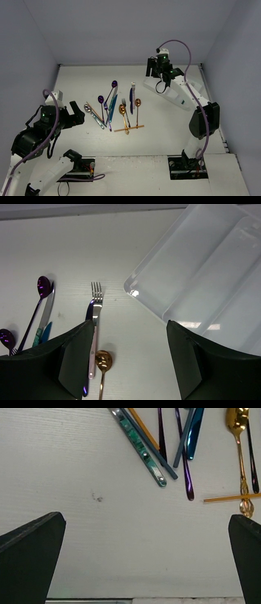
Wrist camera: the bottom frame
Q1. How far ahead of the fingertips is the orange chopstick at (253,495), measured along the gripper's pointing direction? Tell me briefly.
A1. 20.5 cm forward.

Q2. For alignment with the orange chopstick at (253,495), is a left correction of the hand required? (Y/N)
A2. N

